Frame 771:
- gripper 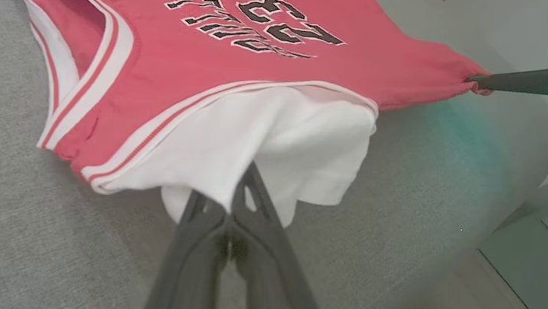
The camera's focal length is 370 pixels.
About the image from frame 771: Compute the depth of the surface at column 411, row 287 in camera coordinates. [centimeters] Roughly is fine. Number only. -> 30
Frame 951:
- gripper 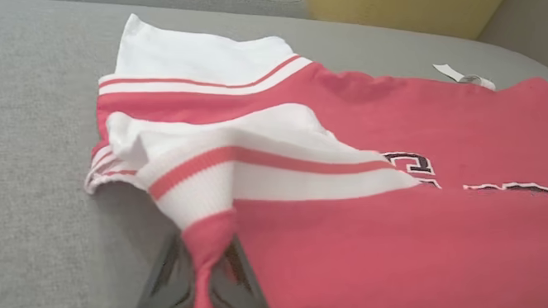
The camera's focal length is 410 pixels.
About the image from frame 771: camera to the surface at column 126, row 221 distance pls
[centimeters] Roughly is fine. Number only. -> 20
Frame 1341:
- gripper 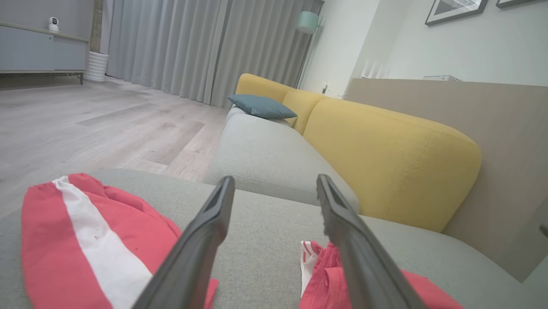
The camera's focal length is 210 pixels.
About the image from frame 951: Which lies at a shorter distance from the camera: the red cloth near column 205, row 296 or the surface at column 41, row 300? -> red cloth near column 205, row 296
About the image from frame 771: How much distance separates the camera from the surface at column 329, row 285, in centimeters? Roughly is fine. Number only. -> 26
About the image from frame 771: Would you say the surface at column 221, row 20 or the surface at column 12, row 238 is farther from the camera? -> surface at column 221, row 20
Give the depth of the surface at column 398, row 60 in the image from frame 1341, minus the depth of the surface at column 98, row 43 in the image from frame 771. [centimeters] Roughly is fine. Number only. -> 145
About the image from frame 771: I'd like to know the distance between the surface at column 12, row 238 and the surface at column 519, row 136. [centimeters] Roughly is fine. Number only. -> 55
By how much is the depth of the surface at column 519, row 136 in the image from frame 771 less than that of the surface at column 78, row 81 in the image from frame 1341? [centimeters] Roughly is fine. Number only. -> 185
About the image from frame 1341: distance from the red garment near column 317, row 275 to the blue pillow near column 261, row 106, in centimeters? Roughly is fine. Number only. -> 159
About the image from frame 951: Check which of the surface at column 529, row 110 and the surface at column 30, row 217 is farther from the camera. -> surface at column 529, row 110
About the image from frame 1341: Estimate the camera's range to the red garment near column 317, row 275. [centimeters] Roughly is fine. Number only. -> 27
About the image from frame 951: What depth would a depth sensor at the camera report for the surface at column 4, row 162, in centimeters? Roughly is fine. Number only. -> 18
